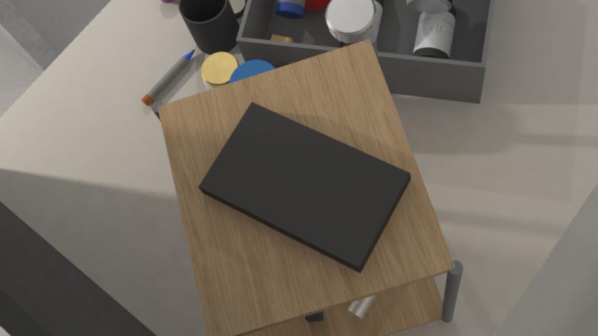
1. Is the marker located at <167, 79> further away from the camera than the box located at <306, 185>? Reply YES or NO.
YES
2. Identify the one closer to the camera: the surface at <473, 276> or the surface at <116, 89>.
The closer one is the surface at <473, 276>.
3. Please report the distance between the lens and the surface at <422, 164>.
It's about 119.3 centimetres away.
4. How far off is the can located at <351, 19> from whoever took this picture?
Roughly 120.2 centimetres.
